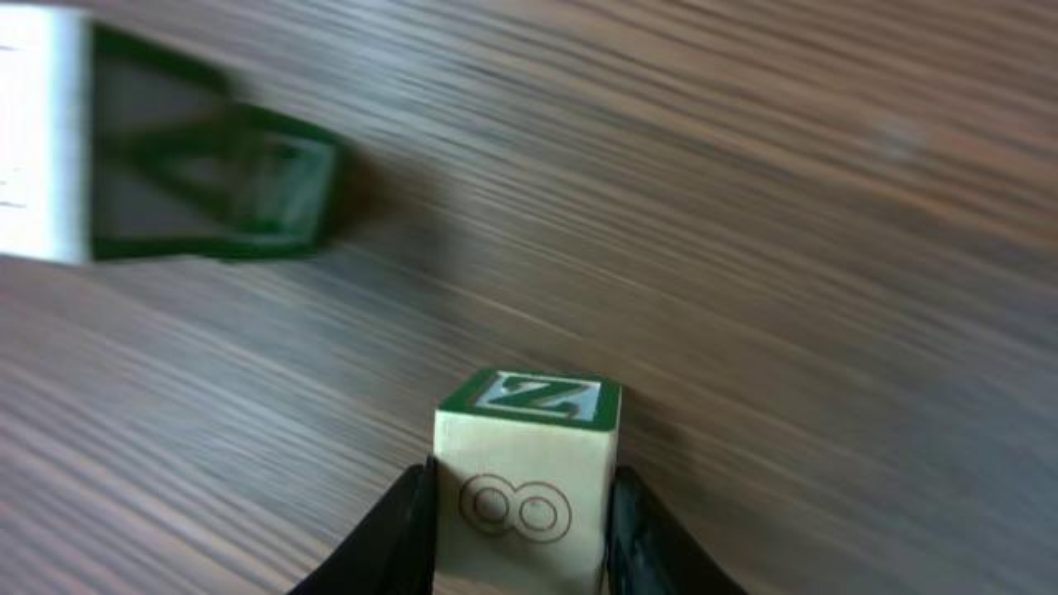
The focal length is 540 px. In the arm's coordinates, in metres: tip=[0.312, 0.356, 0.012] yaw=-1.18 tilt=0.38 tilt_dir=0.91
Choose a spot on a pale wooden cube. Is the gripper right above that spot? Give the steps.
Pale wooden cube: at (526, 423)
Spot straight below the gripper: (522, 492)
Offset right in the picture: about 0.002 m
Offset up in the picture: about 0.016 m
Picture right, in the arm's axes = (cos(yaw), sin(yaw)) = (cos(-1.18), sin(-1.18)) = (0.381, -0.925)
Picture up, in the arm's axes = (-sin(yaw), cos(yaw)) = (0.925, 0.381)
Move = offset right * picture right + offset up * picture up = 0.002 * (0.381, -0.925) + 0.016 * (0.925, 0.381) = (0.016, 0.004) m
Goal = tip + move = (0.312, 0.356) + (0.016, 0.004) = (0.328, 0.360) m
Distance to move = sqrt(0.016^2 + 0.004^2) = 0.016 m
Lined up (within 0.02 m)? 0.016 < 0.02, so yes
